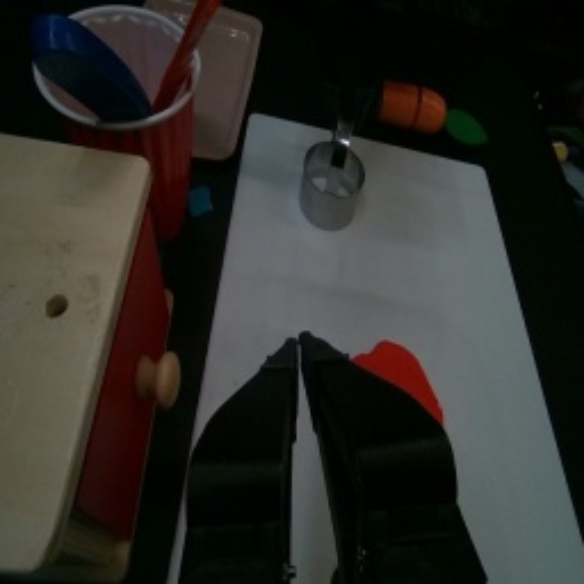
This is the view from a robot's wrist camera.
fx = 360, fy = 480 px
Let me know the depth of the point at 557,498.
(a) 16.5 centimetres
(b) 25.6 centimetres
b
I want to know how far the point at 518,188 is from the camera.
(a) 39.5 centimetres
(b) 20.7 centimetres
a
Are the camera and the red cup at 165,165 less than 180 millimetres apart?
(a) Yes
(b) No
b
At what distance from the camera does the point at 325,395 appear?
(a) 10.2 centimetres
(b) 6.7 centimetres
a
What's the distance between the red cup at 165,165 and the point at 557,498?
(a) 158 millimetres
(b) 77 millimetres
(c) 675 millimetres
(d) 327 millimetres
d
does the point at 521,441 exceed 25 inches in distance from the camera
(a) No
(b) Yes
a
